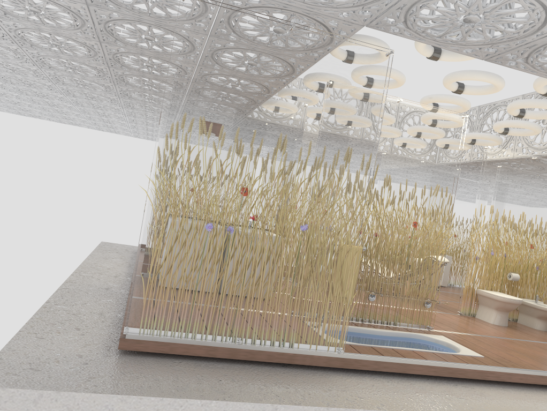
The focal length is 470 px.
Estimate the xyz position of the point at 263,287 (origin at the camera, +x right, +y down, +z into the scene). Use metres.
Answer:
(-0.08, 0.66, 3.80)

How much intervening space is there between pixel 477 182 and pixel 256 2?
9.16 m

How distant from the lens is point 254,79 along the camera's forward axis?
3.73 m

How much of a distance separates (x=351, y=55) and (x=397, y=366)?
2.69 m

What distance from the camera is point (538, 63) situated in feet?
14.1

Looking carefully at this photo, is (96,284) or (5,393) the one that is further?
(96,284)

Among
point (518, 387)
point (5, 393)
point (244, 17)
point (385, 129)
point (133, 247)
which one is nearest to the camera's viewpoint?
point (5, 393)

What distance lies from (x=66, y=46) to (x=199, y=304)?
4.50 m

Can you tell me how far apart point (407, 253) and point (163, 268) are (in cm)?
307

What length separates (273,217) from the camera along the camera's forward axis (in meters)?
3.81

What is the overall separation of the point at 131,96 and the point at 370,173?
254 inches

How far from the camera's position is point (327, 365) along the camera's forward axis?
3.99 meters

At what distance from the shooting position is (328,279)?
3.95 metres

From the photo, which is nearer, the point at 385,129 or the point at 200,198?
the point at 200,198

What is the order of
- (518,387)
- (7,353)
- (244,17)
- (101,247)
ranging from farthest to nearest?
(101,247) > (518,387) > (244,17) > (7,353)

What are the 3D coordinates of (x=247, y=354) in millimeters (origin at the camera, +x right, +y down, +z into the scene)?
(-213, 1195, 3809)

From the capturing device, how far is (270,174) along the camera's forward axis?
3787 millimetres

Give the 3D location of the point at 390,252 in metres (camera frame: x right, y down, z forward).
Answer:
(1.35, 0.54, 5.46)

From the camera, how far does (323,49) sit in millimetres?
3866

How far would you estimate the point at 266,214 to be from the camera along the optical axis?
12.4ft

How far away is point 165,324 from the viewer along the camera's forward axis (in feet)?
11.9

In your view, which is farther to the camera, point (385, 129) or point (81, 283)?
point (81, 283)

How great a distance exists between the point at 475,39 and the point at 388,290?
282 cm
